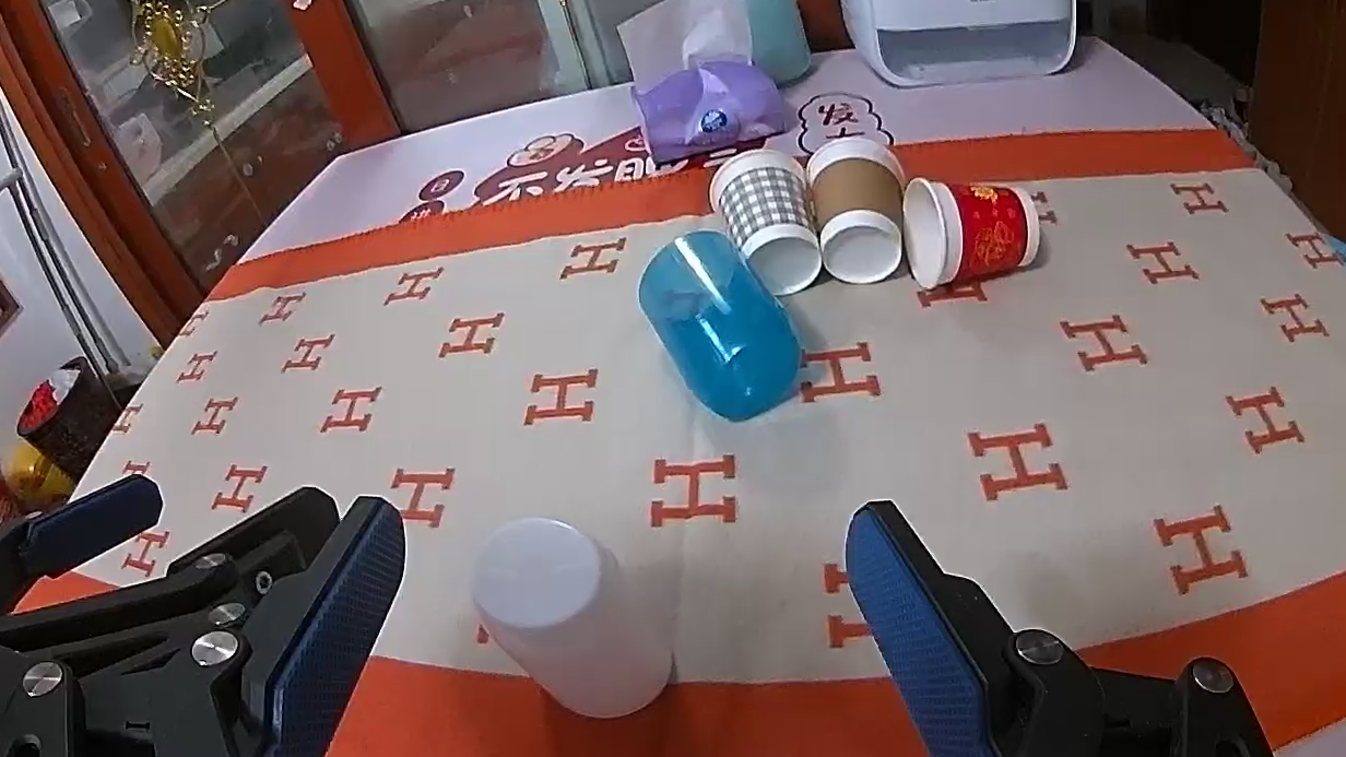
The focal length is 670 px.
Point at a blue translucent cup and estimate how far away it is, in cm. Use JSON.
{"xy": [732, 341], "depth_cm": 35.8}
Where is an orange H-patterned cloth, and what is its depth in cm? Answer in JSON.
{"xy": [1169, 439], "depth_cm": 27.7}
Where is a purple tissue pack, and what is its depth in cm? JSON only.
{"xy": [719, 104], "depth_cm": 61.0}
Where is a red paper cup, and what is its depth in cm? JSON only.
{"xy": [963, 233], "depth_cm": 37.2}
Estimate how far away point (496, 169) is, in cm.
74.5
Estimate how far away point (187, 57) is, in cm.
92.4
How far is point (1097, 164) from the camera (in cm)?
46.8
